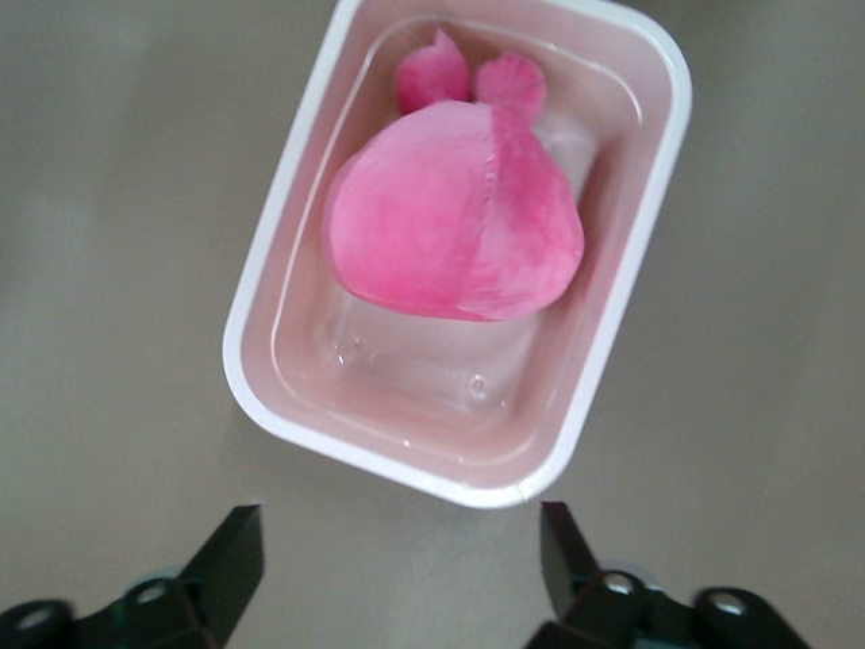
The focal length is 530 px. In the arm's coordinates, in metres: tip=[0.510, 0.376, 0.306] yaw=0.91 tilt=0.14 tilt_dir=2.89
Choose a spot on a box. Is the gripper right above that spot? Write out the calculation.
Box: at (466, 413)
Spot straight below the gripper: (439, 398)
Gap right in the picture ≈ 0.023 m
Gap up in the picture ≈ -0.013 m
Picture right, in the arm's axes = (cos(yaw), sin(yaw)) = (cos(0.91), sin(0.91)) = (0.614, 0.790)
Picture up, in the arm's axes = (-sin(yaw), cos(yaw)) = (-0.790, 0.614)
Move = gap right × picture right + gap up × picture up = 0.023 × (0.614, 0.790) + (-0.013) × (-0.790, 0.614) = (0.024, 0.010) m
Target = tip + move = (0.510, 0.376) + (0.024, 0.010) = (0.534, 0.386) m
Length of the move = √(0.024² + 0.010²) = 0.026 m
Lined up (within 0.02 m)? 0.026 ≥ 0.02, so no
